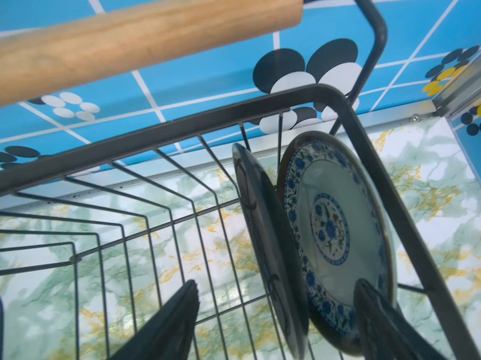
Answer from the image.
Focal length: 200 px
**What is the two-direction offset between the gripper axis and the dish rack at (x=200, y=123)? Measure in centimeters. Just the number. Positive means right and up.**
[-3.9, 6.3]

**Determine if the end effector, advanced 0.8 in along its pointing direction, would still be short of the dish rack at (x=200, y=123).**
yes

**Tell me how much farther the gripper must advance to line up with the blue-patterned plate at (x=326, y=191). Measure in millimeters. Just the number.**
73

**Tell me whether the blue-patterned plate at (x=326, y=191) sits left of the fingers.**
no

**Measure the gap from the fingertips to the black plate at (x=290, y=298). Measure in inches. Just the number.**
0.4

